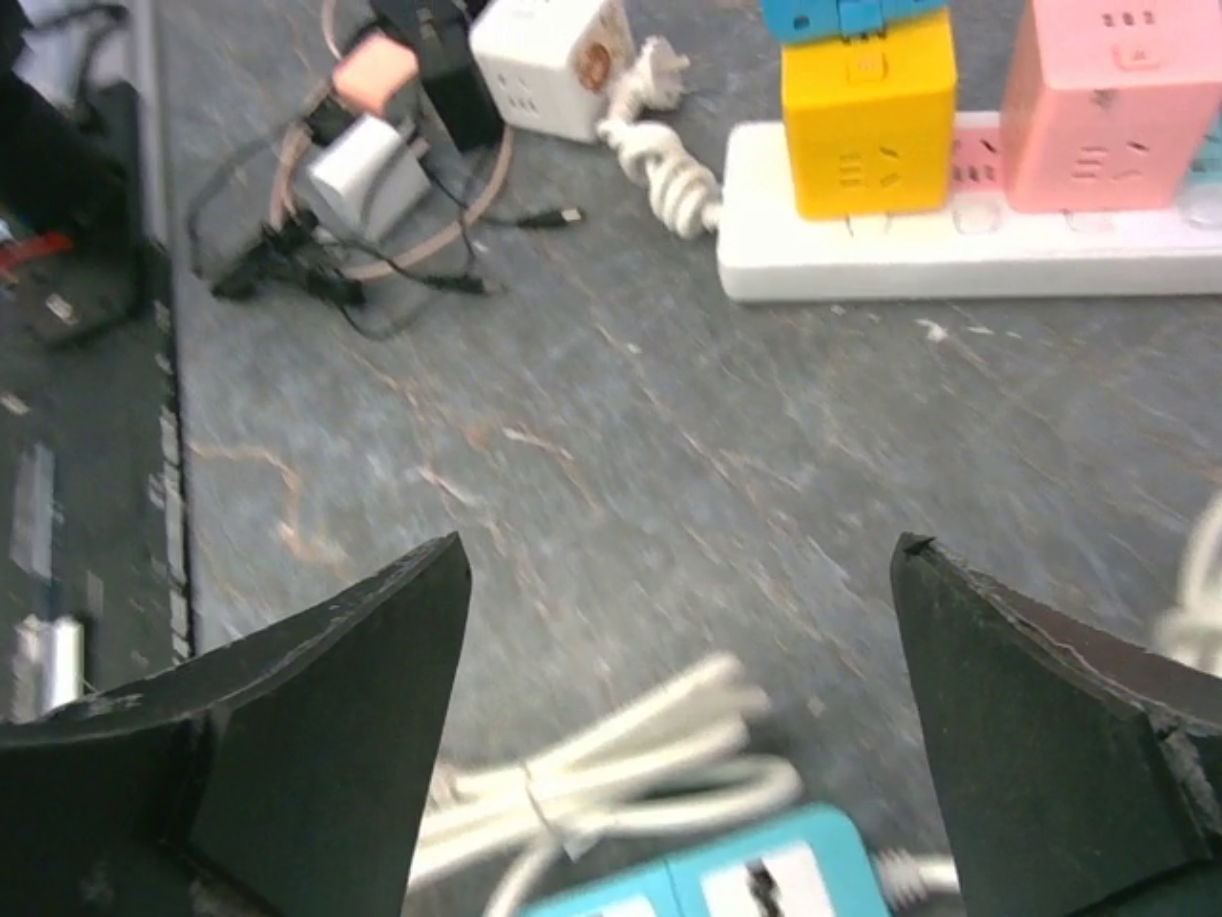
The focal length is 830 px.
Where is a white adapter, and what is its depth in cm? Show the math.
Location: (552, 46)
Edge pixels: (482, 71), (623, 71)
Size in pixels = 623 - 482 = 141 px
Actual size ≈ 6.8 cm
Depth = focal length * actual size / size in pixels = 830 * 6.8 / 141 = 40.0 cm
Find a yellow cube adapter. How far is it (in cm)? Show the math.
Location: (867, 86)
Edge pixels: (786, 127), (953, 106)
Size in pixels = sqrt((953 - 786)^2 + (127 - 106)^2) = 168 px
Actual size ≈ 5.7 cm
Depth = focal length * actual size / size in pixels = 830 * 5.7 / 168 = 28.2 cm
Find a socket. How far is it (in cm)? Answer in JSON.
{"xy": [1127, 67], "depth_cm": 26.5}
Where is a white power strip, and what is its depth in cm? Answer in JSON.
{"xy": [969, 249], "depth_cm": 31.9}
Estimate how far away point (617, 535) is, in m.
0.325
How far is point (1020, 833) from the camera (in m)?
0.095
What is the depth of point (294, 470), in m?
0.366
